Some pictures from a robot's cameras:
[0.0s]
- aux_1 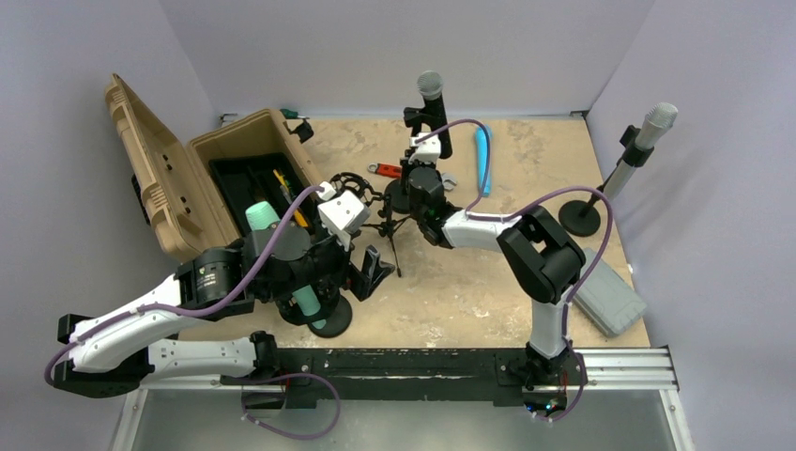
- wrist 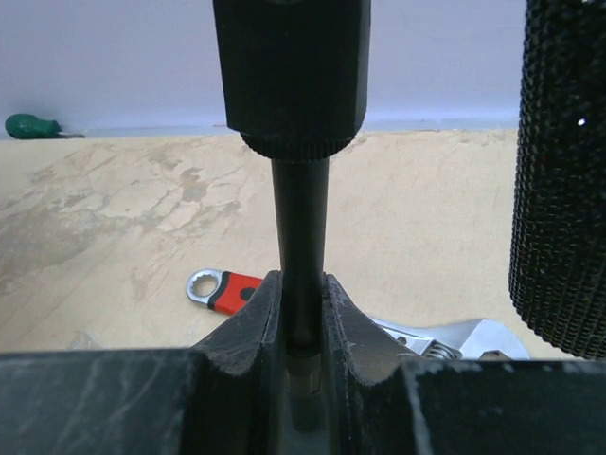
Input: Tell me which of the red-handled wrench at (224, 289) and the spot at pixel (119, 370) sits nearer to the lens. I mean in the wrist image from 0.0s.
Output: the spot at pixel (119, 370)
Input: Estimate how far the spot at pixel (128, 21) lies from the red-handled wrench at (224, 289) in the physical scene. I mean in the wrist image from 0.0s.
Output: 28.2 cm
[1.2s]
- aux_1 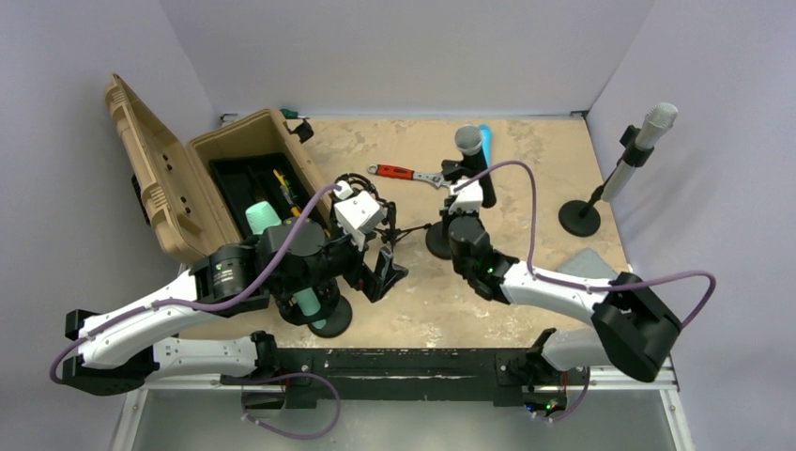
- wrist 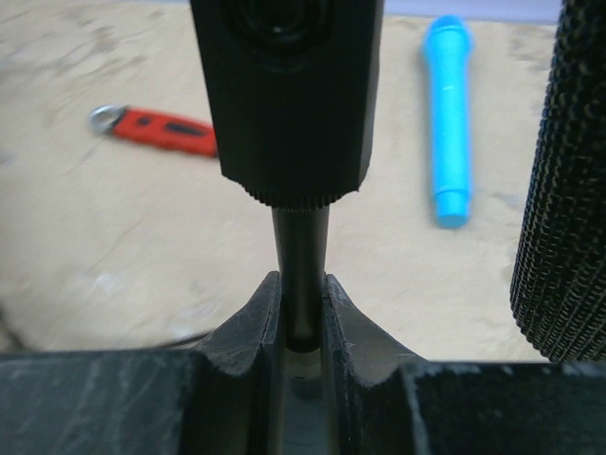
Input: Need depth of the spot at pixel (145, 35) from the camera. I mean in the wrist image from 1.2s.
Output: 46.0 cm
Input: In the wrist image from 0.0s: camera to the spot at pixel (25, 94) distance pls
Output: 48.3 cm
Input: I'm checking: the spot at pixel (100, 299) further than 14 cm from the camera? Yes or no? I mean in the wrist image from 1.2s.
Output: yes
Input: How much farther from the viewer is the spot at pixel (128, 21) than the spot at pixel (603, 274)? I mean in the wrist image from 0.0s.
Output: 31.8 cm
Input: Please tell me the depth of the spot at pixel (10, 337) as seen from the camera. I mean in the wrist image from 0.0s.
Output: 33.0 cm
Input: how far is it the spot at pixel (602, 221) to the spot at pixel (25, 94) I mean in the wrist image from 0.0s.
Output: 58.1 cm
